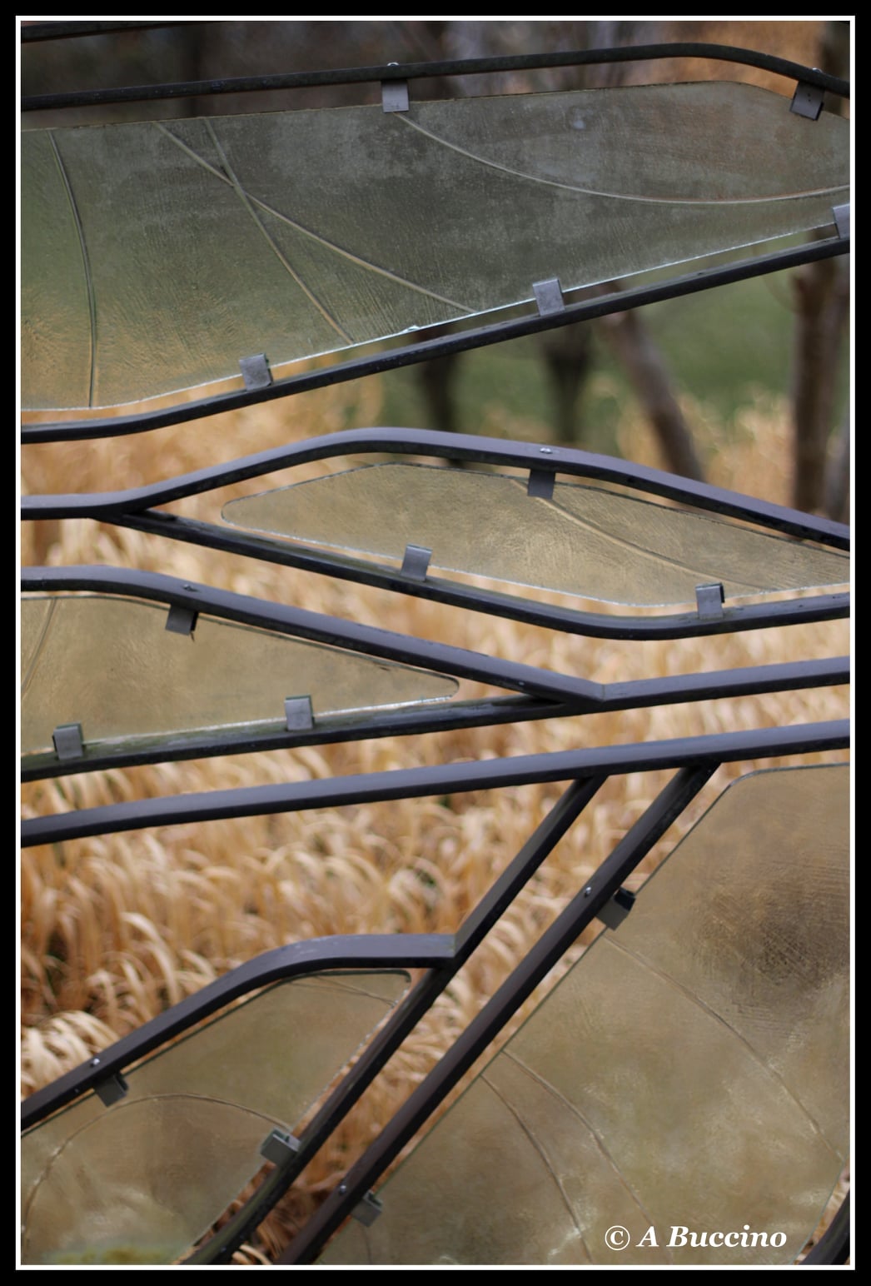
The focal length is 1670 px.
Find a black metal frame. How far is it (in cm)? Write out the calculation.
Location: (445, 661)
Edges: (311, 1255), (544, 58)
Apparent size = √((544 - 311)² + (1255 - 58)²) = 1219 px
Actual size ≈ 116.2 cm
Distance = focal length · actual size / apparent size = 1670 · 116.2 / 1219 = 159.2 cm
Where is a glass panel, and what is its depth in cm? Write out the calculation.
Location: (382, 217)
Edges: (28, 281), (845, 147)
Apparent size = √((845 - 28)² + (281 - 147)²) = 828 px
Actual size ≈ 76.4 cm
Distance = focal length · actual size / apparent size = 1670 · 76.4 / 828 = 154.1 cm
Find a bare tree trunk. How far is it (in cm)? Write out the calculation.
Location: (653, 390)
Edges: (618, 312), (698, 481)
Apparent size = √((698 - 618)² + (481 - 312)²) = 187 px
Actual size ≈ 46.9 cm
Distance = focal length · actual size / apparent size = 1670 · 46.9 / 187 = 418.8 cm
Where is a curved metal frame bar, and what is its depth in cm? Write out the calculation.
Location: (434, 68)
Edges: (22, 101), (845, 82)
Apparent size = √((845 - 22)² + (101 - 82)²) = 823 px
Actual size ≈ 73.2 cm
Distance = focal length · actual size / apparent size = 1670 · 73.2 / 823 = 148.5 cm
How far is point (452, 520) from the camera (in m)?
1.602
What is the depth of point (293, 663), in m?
1.606
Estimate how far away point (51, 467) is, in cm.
398.5
